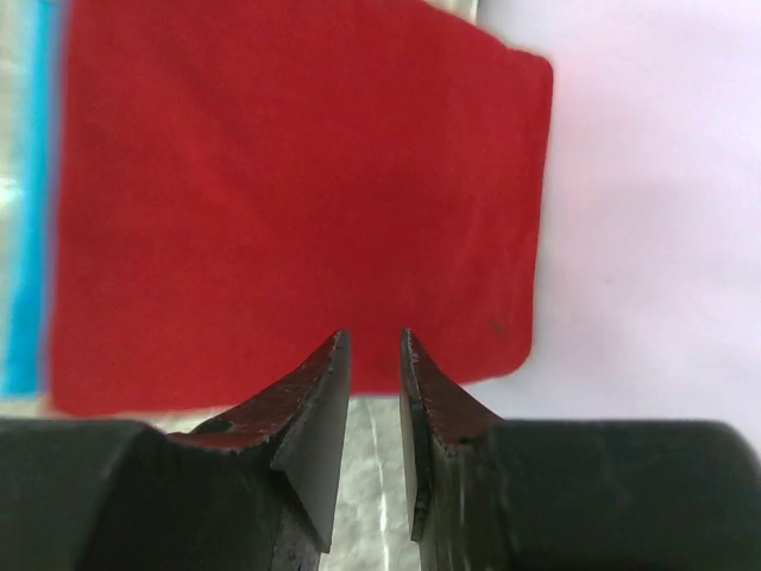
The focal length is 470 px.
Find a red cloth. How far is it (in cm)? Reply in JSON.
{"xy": [289, 173], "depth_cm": 23.4}
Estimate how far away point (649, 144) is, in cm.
24.3
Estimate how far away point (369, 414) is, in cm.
33.0
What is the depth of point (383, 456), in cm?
34.1
